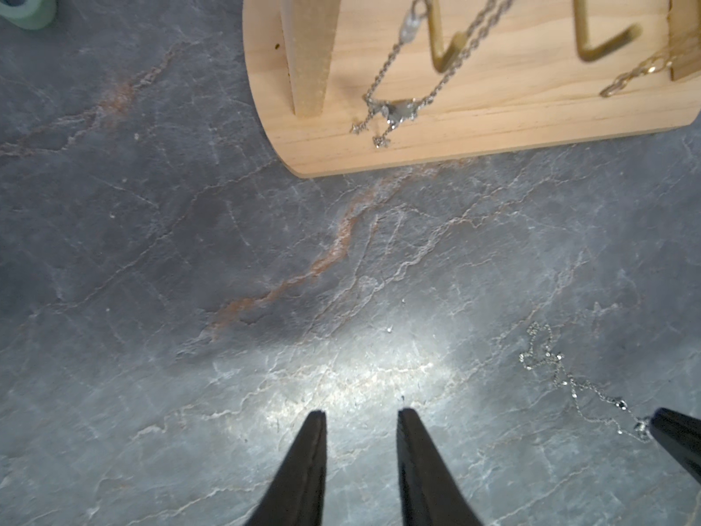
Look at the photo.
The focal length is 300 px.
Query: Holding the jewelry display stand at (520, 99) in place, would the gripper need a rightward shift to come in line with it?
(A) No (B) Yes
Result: (B) Yes
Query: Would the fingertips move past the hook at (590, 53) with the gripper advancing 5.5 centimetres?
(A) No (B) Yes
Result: (A) No
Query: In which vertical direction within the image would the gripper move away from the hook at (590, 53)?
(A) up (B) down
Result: (B) down
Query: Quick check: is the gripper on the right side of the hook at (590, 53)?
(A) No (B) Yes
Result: (A) No
